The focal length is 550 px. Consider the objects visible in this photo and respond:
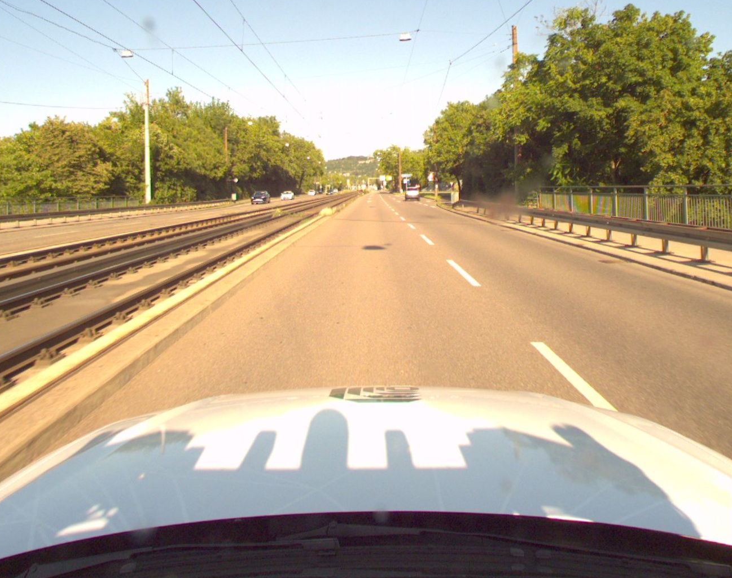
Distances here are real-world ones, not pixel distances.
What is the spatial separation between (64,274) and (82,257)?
242 cm

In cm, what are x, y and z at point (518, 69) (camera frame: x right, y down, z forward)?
(879, -1240, 2974)

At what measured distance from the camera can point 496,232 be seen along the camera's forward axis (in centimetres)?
1837

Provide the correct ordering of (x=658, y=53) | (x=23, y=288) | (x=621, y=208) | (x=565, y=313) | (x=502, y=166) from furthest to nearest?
(x=502, y=166) → (x=658, y=53) → (x=621, y=208) → (x=23, y=288) → (x=565, y=313)

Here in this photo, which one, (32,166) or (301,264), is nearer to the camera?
(301,264)

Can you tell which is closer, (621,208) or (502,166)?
(621,208)

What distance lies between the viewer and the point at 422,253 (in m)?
12.4

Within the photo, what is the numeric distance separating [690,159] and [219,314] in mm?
20521

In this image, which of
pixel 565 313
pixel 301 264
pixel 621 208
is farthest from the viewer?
pixel 621 208

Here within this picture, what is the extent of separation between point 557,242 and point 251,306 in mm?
10353

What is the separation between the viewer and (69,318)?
665cm

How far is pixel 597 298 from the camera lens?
24.3 feet

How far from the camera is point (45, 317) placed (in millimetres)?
6820

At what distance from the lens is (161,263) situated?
11.4 metres

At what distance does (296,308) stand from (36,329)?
2856mm

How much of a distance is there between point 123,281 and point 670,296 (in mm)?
8254

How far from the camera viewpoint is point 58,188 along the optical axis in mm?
40683

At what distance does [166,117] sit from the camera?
7460 cm

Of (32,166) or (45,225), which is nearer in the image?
(45,225)

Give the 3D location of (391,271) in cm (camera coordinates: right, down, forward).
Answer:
(45, -33, 983)

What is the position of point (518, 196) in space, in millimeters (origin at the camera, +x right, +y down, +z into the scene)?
(9730, -5851, 34441)

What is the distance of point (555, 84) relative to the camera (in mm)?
26997

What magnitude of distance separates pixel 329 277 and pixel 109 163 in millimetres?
45853
